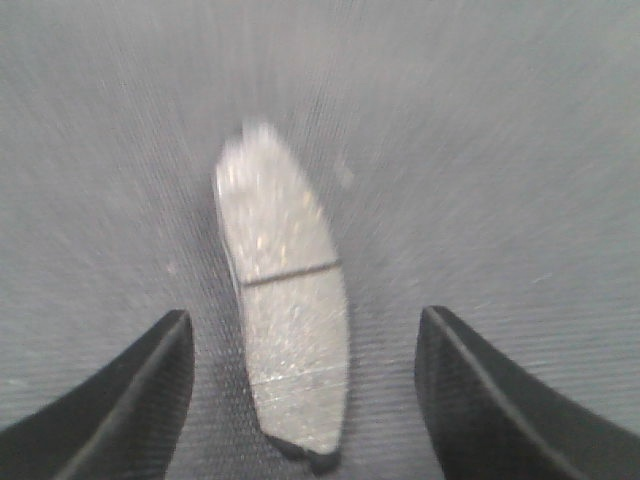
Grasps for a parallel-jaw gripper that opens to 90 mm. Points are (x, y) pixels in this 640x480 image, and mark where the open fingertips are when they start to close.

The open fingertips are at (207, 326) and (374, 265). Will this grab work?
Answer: Yes

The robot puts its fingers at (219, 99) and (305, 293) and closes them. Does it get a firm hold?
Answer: No

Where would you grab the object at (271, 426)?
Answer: [[202, 300], [371, 259]]

